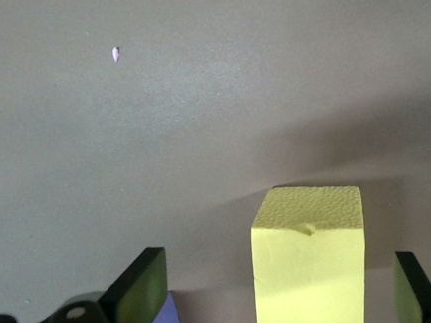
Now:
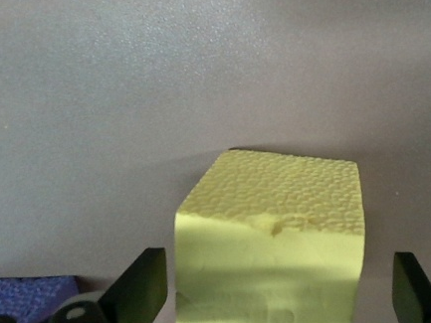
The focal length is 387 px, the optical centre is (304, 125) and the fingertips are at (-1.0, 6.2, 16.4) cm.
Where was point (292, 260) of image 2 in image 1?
[322, 252]
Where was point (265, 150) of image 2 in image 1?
[296, 185]
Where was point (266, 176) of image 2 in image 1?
[300, 201]
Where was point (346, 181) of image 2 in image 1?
[352, 199]
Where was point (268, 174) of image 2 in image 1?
[301, 200]
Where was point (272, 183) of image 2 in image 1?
[304, 205]
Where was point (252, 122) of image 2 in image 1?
[285, 167]
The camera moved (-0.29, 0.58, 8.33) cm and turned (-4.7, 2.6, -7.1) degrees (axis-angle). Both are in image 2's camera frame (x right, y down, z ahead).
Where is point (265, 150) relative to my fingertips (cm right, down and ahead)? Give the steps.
Match in image 1: (296, 185)
Lens distortion: small
With the camera's turn undone = (296, 185) rotated by (4.7, -2.6, 7.1) degrees = (273, 150)
Shift in x = 273 - 265 = 8 px, too small to triangulate
Estimated depth ~ 17.3 cm
Right of the camera = (x - centre x) * depth / focal length = (265 - 304) * 17.3 / 387 = -1.7 cm
Down from the camera = (y - centre y) * depth / focal length = (150 - 125) * 17.3 / 387 = 1.1 cm
Offset = (right, down, depth) - fingertips = (-1.7, 1.1, 17.3) - (-1.0, 6.2, 16.4) = (-0.7, -5.1, 0.9) cm
Would the fingertips close on that exact spot? no
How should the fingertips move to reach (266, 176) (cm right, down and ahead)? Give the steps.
Match in image 1: (300, 201)
Lens distortion: small
With the camera's turn undone = (300, 201) rotated by (4.7, -2.6, 7.1) degrees = (275, 167)
Shift in x = 275 - 266 = 9 px, too small to triangulate
Estimated depth ~ 15.0 cm
Right of the camera = (x - centre x) * depth / focal length = (266 - 304) * 15.0 / 387 = -1.5 cm
Down from the camera = (y - centre y) * depth / focal length = (176 - 125) * 15.0 / 387 = 2.0 cm
Offset = (right, down, depth) - fingertips = (-1.5, 2.0, 15.0) - (-1.0, 6.2, 16.4) = (-0.5, -4.2, -1.4) cm
Would the fingertips close on that exact spot? no
